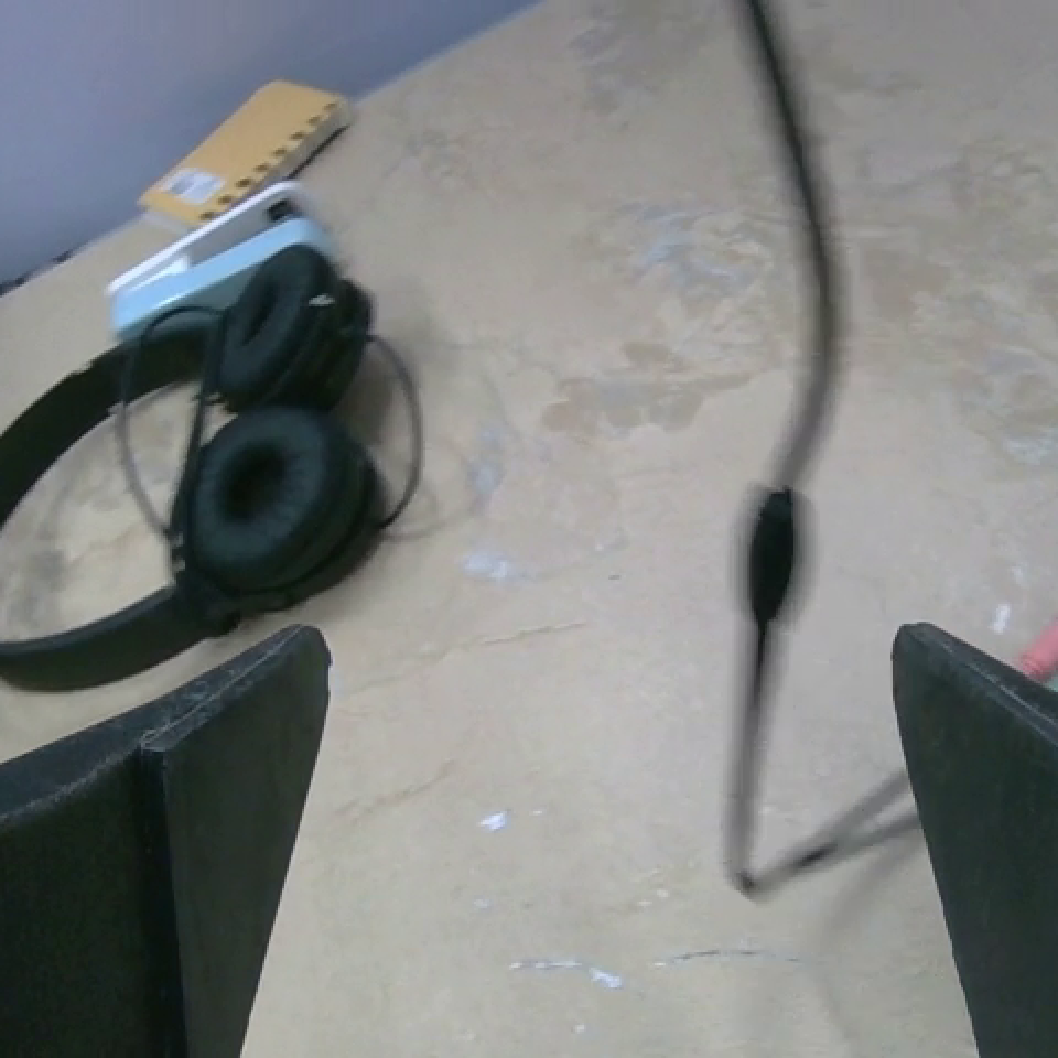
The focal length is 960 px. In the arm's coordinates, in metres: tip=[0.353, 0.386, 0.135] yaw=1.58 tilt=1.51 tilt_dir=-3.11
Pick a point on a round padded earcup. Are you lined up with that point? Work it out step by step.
Round padded earcup: pixel (272, 314)
Spot straight below the gripper: (755, 863)
Error right in the image ≈ -0.147 m
Error up in the image ≈ 0.190 m
Image right, in the arm's axes = (cos(yaw), sin(yaw)) = (cos(1.58), sin(1.58)) = (-0.009, 1.000)
Image up, in the arm's axes = (-sin(yaw), cos(yaw)) = (-1.000, -0.009)
Move = error right × image right + error up × image up = -0.147 × (-0.009, 1.000) + 0.190 × (-1.000, -0.009) = (-0.189, -0.149) m
Goal = tip + move = (0.353, 0.386) + (-0.189, -0.149) = (0.164, 0.237) m
Length of the move = √((-0.189)² + (-0.149)²) = 0.241 m
Lined up (within 0.02 m)? 0.241 ≥ 0.02, so no
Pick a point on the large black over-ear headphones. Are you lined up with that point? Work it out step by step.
Large black over-ear headphones: pixel (278, 508)
Spot straight below the gripper: (755, 863)
Error right in the image ≈ -0.141 m
Error up in the image ≈ 0.117 m
Image right, in the arm's axes = (cos(yaw), sin(yaw)) = (cos(1.58), sin(1.58)) = (-0.009, 1.000)
Image up, in the arm's axes = (-sin(yaw), cos(yaw)) = (-1.000, -0.009)
Move = error right × image right + error up × image up = -0.141 × (-0.009, 1.000) + 0.117 × (-1.000, -0.009) = (-0.116, -0.142) m
Goal = tip + move = (0.353, 0.386) + (-0.116, -0.142) = (0.237, 0.244) m
Length of the move = √((-0.116)² + (-0.142)²) = 0.183 m
Lined up (within 0.02 m)? 0.183 ≥ 0.02, so no
